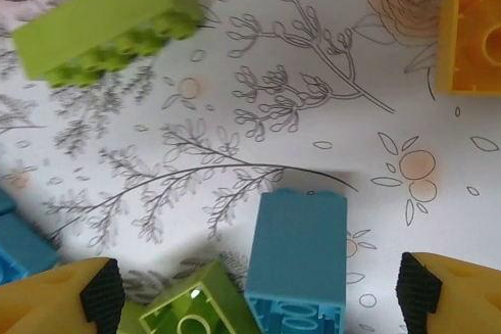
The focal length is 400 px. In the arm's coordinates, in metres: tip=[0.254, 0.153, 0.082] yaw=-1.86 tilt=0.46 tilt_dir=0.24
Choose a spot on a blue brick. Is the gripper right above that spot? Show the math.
Blue brick: pixel (296, 276)
Where the gripper would land: (291, 217)
Error right in the image ≈ 0.003 m
Error up in the image ≈ -0.015 m
Image right, in the arm's axes = (cos(yaw), sin(yaw)) = (cos(-1.86), sin(-1.86)) = (-0.285, -0.958)
Image up, in the arm's axes = (-sin(yaw), cos(yaw)) = (0.958, -0.285)
Move = error right × image right + error up × image up = 0.003 × (-0.285, -0.958) + (-0.015) × (0.958, -0.285) = (-0.015, 0.001) m
New position = tip + move = (0.254, 0.153) + (-0.015, 0.001) = (0.239, 0.154) m
Distance to move = √((-0.015)² + 0.001²) = 0.015 m
Lined up (within 0.02 m)? 0.015 < 0.02, so yes
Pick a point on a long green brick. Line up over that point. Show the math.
Long green brick: pixel (121, 19)
Where the gripper would land: (291, 217)
Error right in the image ≈ -0.055 m
Error up in the image ≈ 0.069 m
Image right, in the arm's axes = (cos(yaw), sin(yaw)) = (cos(-1.86), sin(-1.86)) = (-0.285, -0.958)
Image up, in the arm's axes = (-sin(yaw), cos(yaw)) = (0.958, -0.285)
Move = error right × image right + error up × image up = -0.055 × (-0.285, -0.958) + 0.069 × (0.958, -0.285) = (0.082, 0.033) m
New position = tip + move = (0.254, 0.153) + (0.082, 0.033) = (0.336, 0.186) m
Distance to move = √(0.082² + 0.033²) = 0.088 m
Lined up before moving (within 0.02 m)? 0.088 ≥ 0.02, so no
